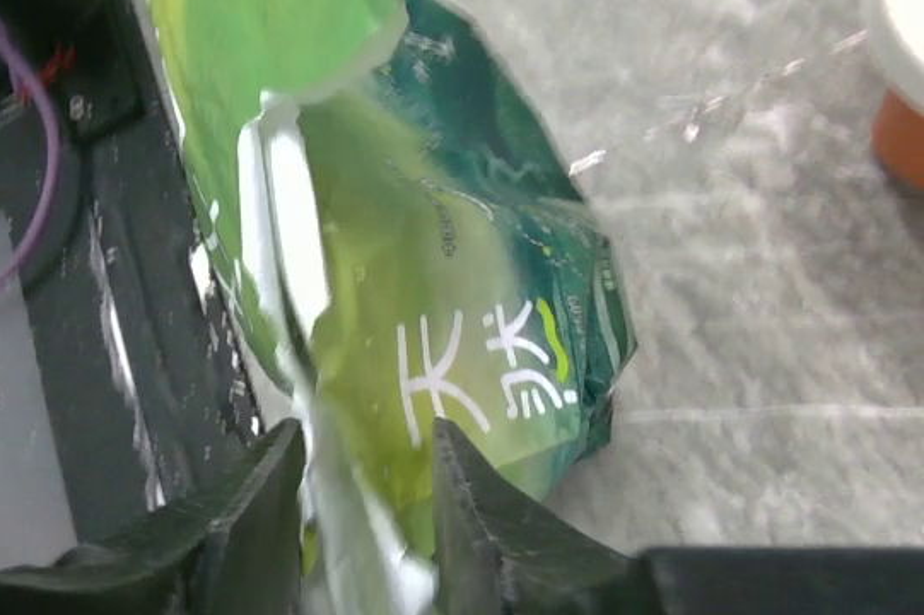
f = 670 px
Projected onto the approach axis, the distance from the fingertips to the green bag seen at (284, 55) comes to 0.04m.
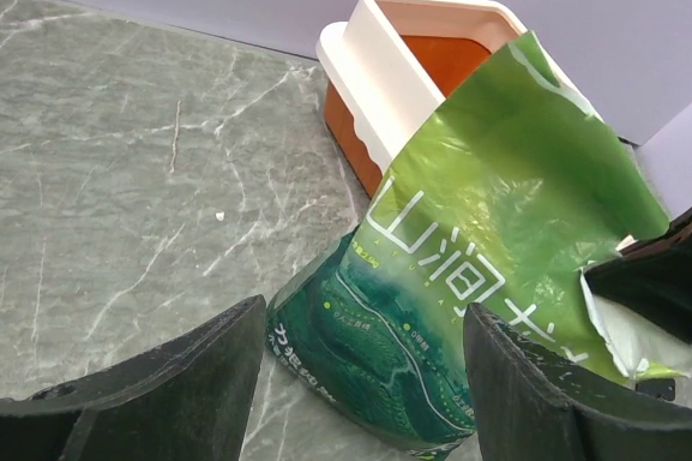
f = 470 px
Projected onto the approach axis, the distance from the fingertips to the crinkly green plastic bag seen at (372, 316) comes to 0.08m.
